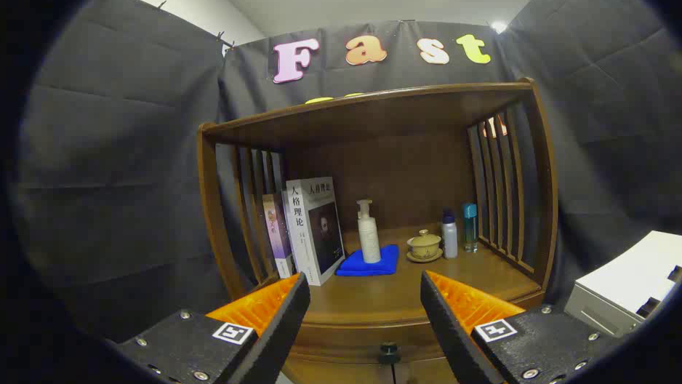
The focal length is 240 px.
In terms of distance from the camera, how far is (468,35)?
1034mm

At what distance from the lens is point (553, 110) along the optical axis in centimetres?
76.3

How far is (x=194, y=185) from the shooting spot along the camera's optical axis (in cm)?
87.8

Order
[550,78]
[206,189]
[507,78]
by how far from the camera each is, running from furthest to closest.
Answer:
[507,78], [550,78], [206,189]

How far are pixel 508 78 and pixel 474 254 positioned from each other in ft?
4.136

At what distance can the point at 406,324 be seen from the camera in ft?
0.971

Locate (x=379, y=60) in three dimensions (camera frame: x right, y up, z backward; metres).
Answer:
(0.199, 0.835, -1.117)

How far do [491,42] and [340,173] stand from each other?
1457 mm

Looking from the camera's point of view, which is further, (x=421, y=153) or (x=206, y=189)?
(x=421, y=153)

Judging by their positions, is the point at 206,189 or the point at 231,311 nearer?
the point at 231,311

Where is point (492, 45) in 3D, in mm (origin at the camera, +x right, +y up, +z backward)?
(952, 1061, -1000)

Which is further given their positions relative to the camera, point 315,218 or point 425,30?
point 425,30

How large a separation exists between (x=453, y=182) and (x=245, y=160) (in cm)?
52.7

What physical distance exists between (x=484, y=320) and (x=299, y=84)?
4.356ft

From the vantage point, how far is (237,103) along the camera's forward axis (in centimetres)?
107.7

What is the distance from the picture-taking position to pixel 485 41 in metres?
1.011

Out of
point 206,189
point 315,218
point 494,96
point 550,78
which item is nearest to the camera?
point 494,96

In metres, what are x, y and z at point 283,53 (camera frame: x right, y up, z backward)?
(-0.365, 0.937, -1.171)

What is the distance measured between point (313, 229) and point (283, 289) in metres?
0.344

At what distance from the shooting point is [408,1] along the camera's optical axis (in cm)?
144.9

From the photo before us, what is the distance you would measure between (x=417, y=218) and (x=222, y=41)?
1694 mm

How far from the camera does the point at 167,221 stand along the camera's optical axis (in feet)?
2.389

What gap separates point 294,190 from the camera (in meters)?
0.454
